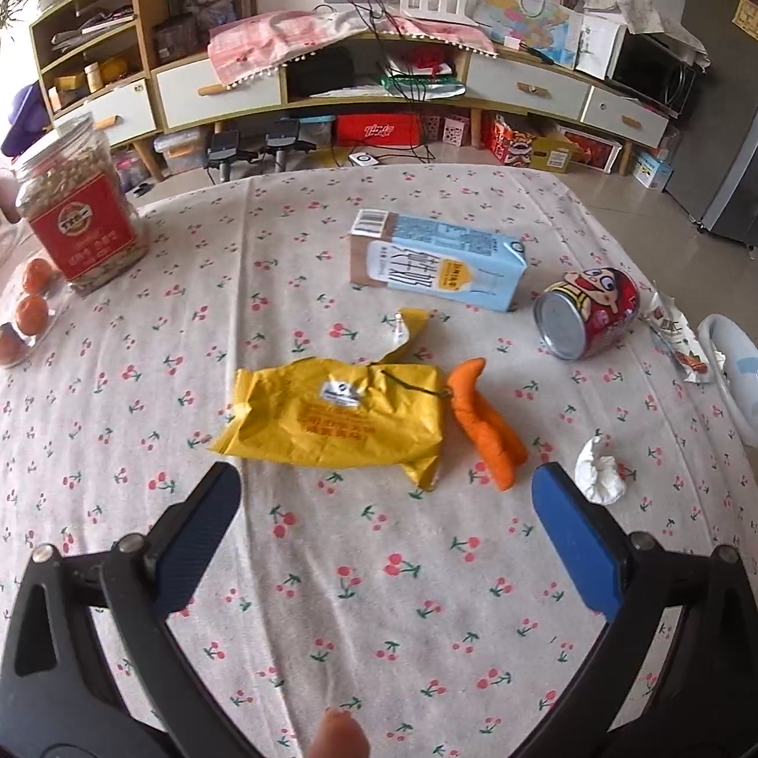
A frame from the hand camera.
Query: Suppose a sheet of paper hides the photo's right half. Would most of the crumpled tissue be hidden?
Result: yes
Query: Viewed in portrait after a clockwise quarter-turn, does the crumpled tissue lie toward the bottom or top?
Result: bottom
Query: Scanning the image like a line of English text, which would you come to first, the orange peel or the yellow wrapper?
Result: the yellow wrapper
